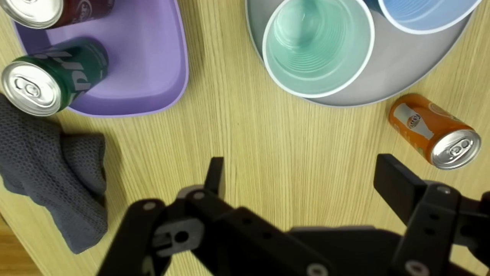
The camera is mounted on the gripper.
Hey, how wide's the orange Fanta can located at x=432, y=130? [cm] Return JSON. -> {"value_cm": 5.9}
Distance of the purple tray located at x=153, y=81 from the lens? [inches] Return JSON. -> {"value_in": 14.4}
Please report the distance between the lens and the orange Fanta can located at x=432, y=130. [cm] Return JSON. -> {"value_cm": 31.5}
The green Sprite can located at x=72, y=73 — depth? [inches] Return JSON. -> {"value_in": 10.8}
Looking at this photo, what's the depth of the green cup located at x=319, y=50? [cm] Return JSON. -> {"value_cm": 31.6}
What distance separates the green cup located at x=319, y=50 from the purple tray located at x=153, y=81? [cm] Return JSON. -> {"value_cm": 21.0}
